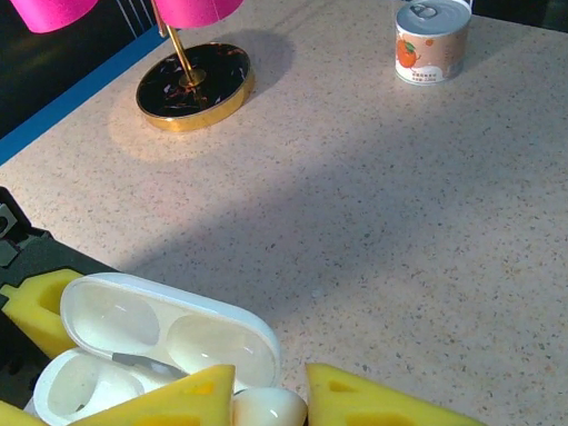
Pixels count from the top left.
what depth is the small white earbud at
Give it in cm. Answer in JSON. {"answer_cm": 8.5}
